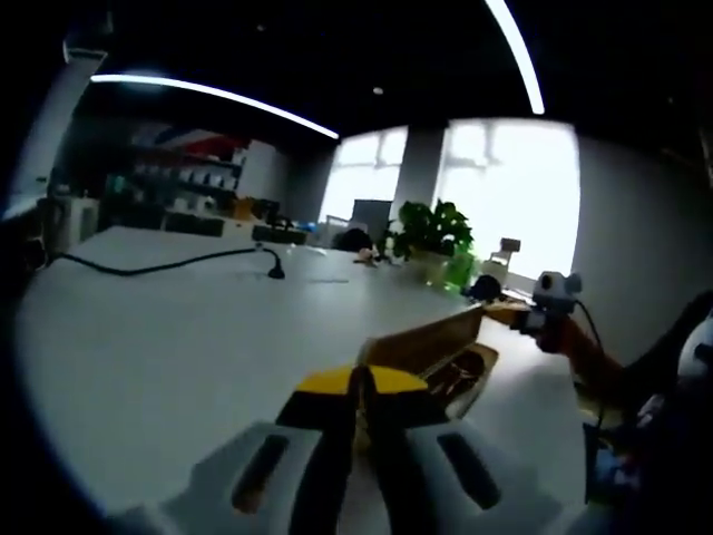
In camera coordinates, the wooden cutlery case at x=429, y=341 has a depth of 0.185 m.
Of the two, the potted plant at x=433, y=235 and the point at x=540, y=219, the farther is the point at x=540, y=219.
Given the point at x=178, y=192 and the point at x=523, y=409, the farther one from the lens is the point at x=178, y=192.
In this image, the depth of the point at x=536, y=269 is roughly 1.863 m.
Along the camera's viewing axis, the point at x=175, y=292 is 0.261 m out.
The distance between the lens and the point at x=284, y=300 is 0.375 m.
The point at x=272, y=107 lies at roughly 2.789 m from the camera.
